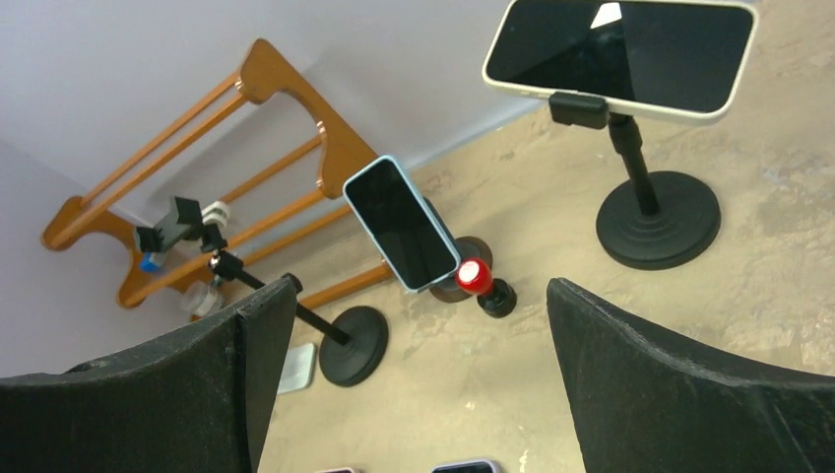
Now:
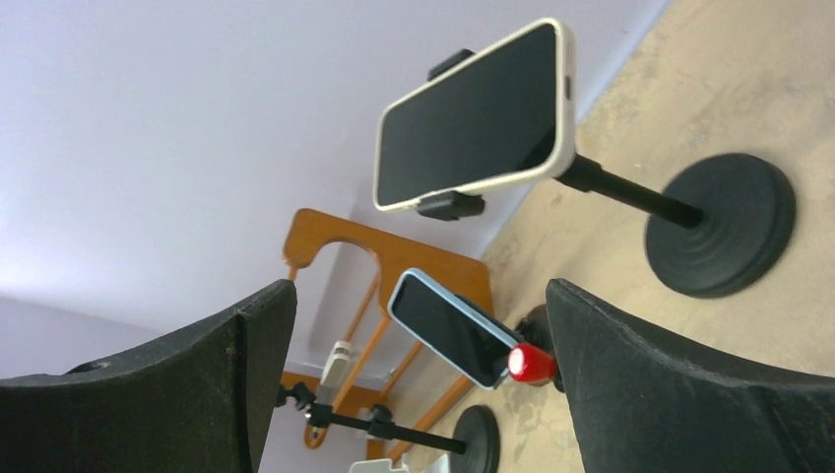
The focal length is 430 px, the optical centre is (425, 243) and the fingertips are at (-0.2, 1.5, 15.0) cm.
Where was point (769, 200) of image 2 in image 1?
[711, 215]
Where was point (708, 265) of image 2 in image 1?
[650, 245]
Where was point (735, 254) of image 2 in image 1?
[673, 243]
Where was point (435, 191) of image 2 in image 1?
[576, 91]
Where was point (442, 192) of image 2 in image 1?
[588, 95]
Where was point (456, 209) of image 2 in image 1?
[591, 116]
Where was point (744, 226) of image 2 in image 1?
[689, 226]
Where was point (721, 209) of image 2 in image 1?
[675, 209]
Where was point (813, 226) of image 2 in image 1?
[727, 241]
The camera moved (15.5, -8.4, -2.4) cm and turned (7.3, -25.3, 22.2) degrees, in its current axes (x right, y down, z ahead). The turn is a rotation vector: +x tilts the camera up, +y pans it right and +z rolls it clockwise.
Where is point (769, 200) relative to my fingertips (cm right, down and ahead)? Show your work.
Same point in image 1: (711, 215)
Lens distortion: small
Without the rotation = (711, 215) rotated by (-7.3, 25.3, -22.2) degrees = (1067, 55)
Parallax in x = 1067 - 769 = 298 px
Pixels from centre = 1067 - 425 = 642 px
Depth = (focal length * move right - pixels from centre * move ahead) / parallax = (430 * 15.5 - 642 * (-2.4)) / 298 = (6665 - (-1540.8)) / 298 = 8205.8 / 298 = 27.5 cm
Right of the camera: about 22.4 cm
Down from the camera: about -2.8 cm
From the fingertips = (right, down, depth) - fingertips = (22.4, -2.8, 27.5) - (-0.2, 1.5, 15.0) = (22.6, -4.3, 12.5) cm
Between the fingers? no
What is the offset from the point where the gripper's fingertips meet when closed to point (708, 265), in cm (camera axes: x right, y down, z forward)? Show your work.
Same point in image 1: (650, 245)
Lens distortion: small
Without the rotation = (650, 245) rotated by (-7.3, 25.3, -22.2) degrees = (970, 141)
Parallax in x = 970 - 708 = 262 px
Pixels from centre = 970 - 425 = 545 px
Depth = (focal length * move right - pixels from centre * move ahead) / parallax = (430 * 15.5 - 545 * (-2.4)) / 262 = (6665 - (-1308)) / 262 = 7973 / 262 = 30.4 cm
Right of the camera: about 20.3 cm
Down from the camera: about 1.6 cm
From the fingertips = (right, down, depth) - fingertips = (20.3, 1.6, 30.4) - (-0.2, 1.5, 15.0) = (20.5, 0.1, 15.4) cm
Between the fingers? no
